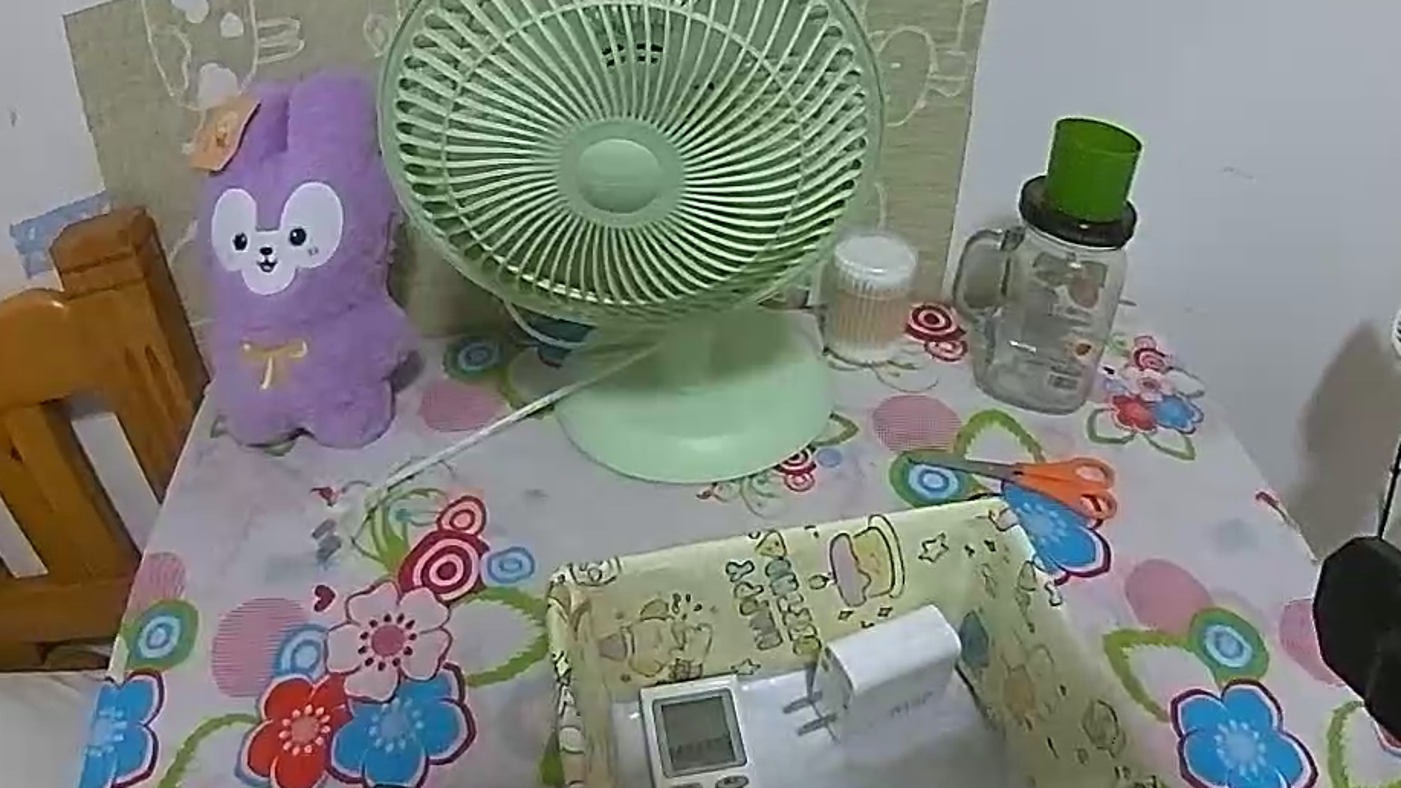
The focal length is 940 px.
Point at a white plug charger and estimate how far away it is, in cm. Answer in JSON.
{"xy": [893, 669], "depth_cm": 38.9}
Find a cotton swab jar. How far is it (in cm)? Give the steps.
Position in the image: (874, 295)
Endpoints: (867, 231), (867, 361)
Span in the image = 361 - 231 = 130 px
Actual span ~ 8.7 cm
Depth = focal length * actual span / span in the image = 940 * 8.7 / 130 = 62.9 cm
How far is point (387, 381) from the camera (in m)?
0.54
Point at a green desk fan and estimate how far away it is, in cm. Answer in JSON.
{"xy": [637, 180], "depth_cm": 35.2}
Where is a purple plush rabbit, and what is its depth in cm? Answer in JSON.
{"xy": [301, 264], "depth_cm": 46.5}
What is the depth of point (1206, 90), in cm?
60.7
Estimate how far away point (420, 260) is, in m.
0.58
